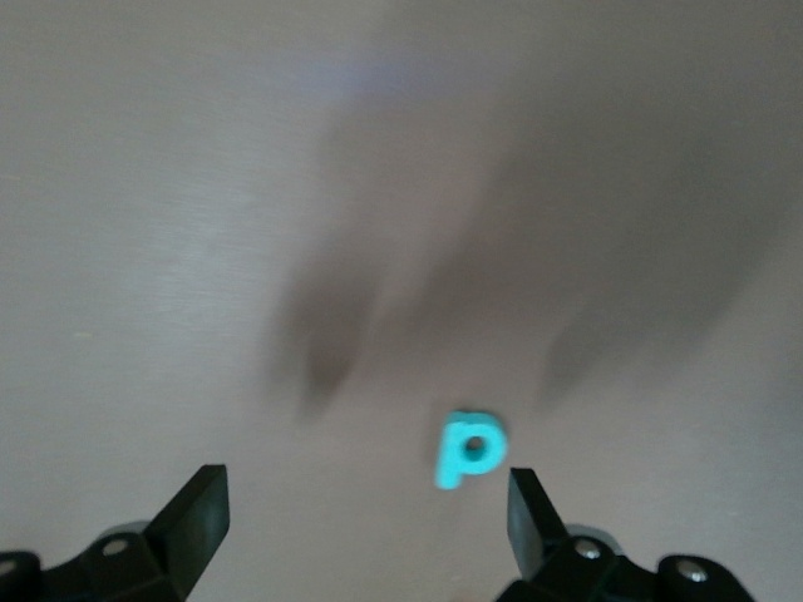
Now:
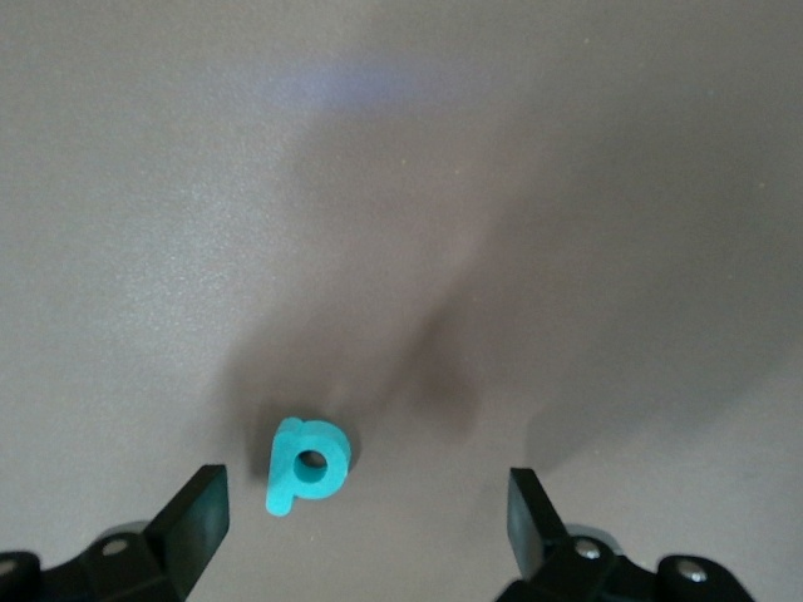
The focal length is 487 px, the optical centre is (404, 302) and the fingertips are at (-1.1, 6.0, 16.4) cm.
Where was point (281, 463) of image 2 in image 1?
[451, 447]
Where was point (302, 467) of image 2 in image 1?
[465, 450]
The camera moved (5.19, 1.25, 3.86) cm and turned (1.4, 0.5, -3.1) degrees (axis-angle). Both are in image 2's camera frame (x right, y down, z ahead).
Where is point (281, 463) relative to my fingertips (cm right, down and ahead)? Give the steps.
Match in image 1: (451, 447)
Lens distortion: small
With the camera's turn undone = (451, 447) rotated by (-1.4, -0.5, 3.1) degrees = (439, 462)
Parallax in x = 439 - 281 = 158 px
Pixels from centre = 439 - 404 = 35 px
Depth = (focal length * move right - pixels from centre * move ahead) / parallax = (487 * 5.19 - 35 * 3.86) / 158 = (2527.53 - 135.1) / 158 = 2392.43 / 158 = 15.1 cm
Right of the camera = (x - centre x) * depth / focal length = (281 - 404) * 15.1 / 487 = -3.8 cm
Down from the camera = (y - centre y) * depth / focal length = (463 - 302) * 15.1 / 487 = 5.0 cm
Offset = (right, down, depth) - fingertips = (-3.8, 5.0, 15.1) - (-1.1, 6.0, 16.4) = (-2.7, -1.0, -1.3) cm
Between the fingers? maybe
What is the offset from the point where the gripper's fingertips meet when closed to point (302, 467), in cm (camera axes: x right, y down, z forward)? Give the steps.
Match in image 1: (465, 450)
Lens distortion: small
With the camera's turn undone = (465, 450) rotated by (-1.4, -0.5, 3.1) degrees = (453, 466)
Parallax in x = 453 - 302 = 151 px
Pixels from centre = 453 - 404 = 49 px
Depth = (focal length * move right - pixels from centre * move ahead) / parallax = (487 * 5.19 - 49 * 3.86) / 151 = (2527.53 - 189.14) / 151 = 2338.39 / 151 = 15.5 cm
Right of the camera = (x - centre x) * depth / focal length = (302 - 404) * 15.5 / 487 = -3.2 cm
Down from the camera = (y - centre y) * depth / focal length = (467 - 302) * 15.5 / 487 = 5.3 cm
Offset = (right, down, depth) - fingertips = (-3.2, 5.3, 15.5) - (-1.1, 6.0, 16.4) = (-2.1, -0.7, -0.9) cm
Between the fingers? maybe
